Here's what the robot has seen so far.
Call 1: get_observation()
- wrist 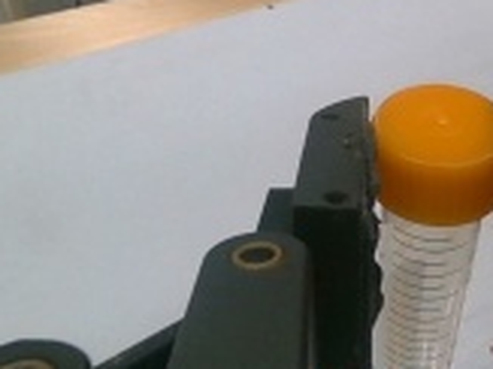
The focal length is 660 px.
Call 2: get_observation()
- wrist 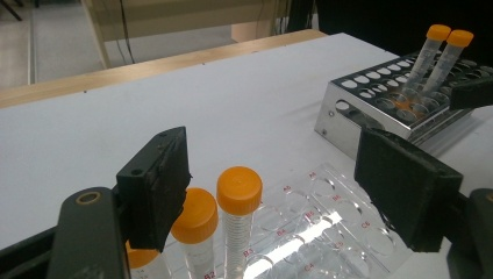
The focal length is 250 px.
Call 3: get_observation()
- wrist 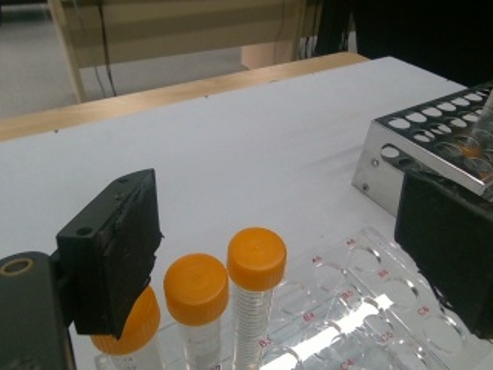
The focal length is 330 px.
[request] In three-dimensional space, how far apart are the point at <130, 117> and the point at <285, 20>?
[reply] Approx. 1.541 m
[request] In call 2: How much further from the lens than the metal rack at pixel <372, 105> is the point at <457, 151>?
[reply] Approx. 0.062 m
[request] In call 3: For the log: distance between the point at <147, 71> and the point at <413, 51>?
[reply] Approx. 1.621 m
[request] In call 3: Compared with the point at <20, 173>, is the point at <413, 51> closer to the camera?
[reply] No
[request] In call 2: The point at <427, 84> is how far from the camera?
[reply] Approx. 0.296 m
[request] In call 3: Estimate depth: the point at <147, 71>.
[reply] Approx. 2.211 m
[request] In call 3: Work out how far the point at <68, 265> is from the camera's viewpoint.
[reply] Approx. 0.064 m
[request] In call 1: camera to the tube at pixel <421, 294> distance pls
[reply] Approx. 0.110 m
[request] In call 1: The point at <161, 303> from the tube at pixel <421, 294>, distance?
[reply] Approx. 0.200 m
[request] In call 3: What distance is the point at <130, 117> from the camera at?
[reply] Approx. 0.420 m
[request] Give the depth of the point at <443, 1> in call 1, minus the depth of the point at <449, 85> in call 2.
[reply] 0.189 m
